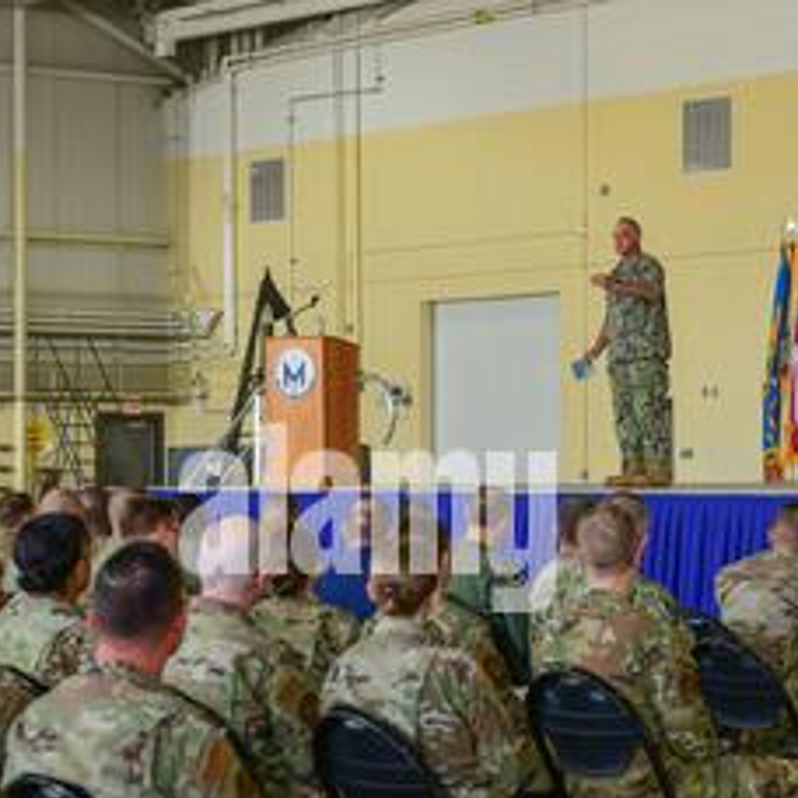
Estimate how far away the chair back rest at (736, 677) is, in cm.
631.2
